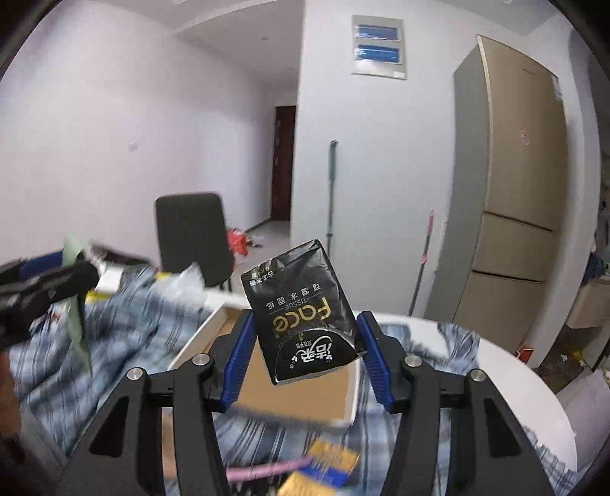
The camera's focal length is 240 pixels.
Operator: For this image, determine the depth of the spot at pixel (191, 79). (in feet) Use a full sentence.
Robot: The camera sees the spot at pixel (191, 79) at a depth of 5.4 feet.
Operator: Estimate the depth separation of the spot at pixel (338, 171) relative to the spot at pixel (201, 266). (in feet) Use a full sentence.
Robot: The depth gap between the spot at pixel (201, 266) and the farther spot at pixel (338, 171) is 0.6 feet.
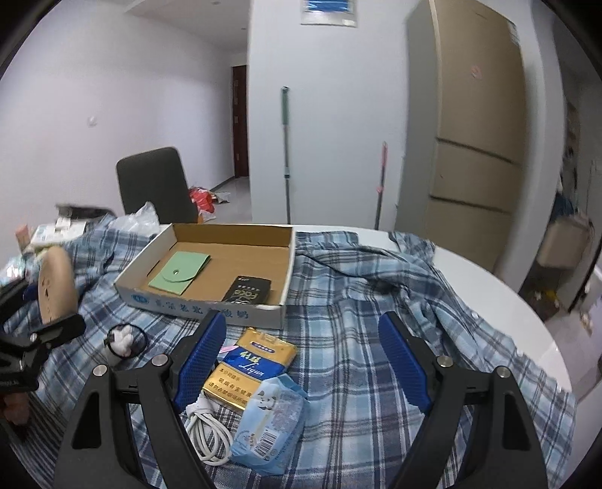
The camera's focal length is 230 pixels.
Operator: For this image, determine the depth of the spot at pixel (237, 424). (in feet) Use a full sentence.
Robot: The camera sees the spot at pixel (237, 424) at a depth of 0.5 feet.
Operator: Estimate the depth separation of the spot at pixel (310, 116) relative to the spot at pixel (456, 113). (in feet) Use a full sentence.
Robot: The depth gap between the spot at pixel (456, 113) and the farther spot at pixel (310, 116) is 1.8 feet.
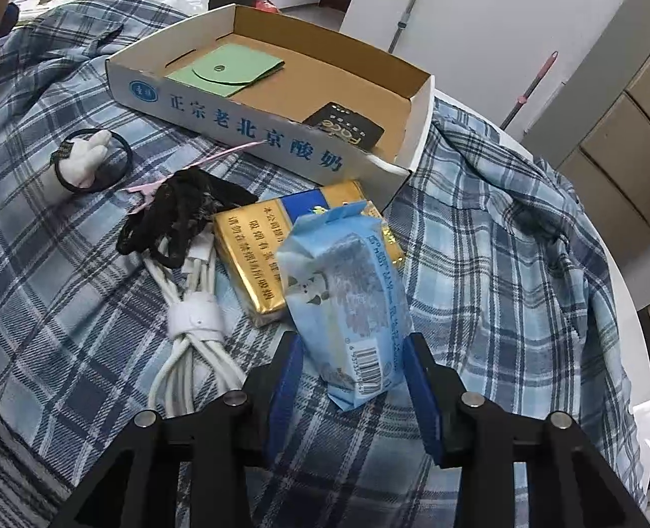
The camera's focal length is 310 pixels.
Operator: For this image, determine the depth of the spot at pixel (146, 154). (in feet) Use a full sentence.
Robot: The camera sees the spot at pixel (146, 154) at a depth of 0.6 feet.
